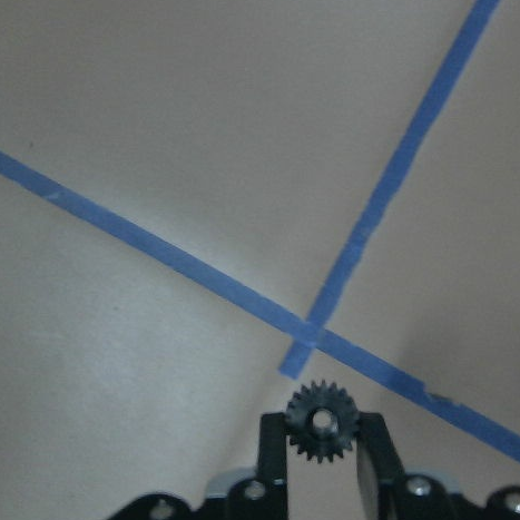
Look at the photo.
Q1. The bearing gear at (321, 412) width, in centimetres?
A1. 2.0 cm

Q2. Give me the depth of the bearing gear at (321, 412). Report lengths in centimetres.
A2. 15.1 cm

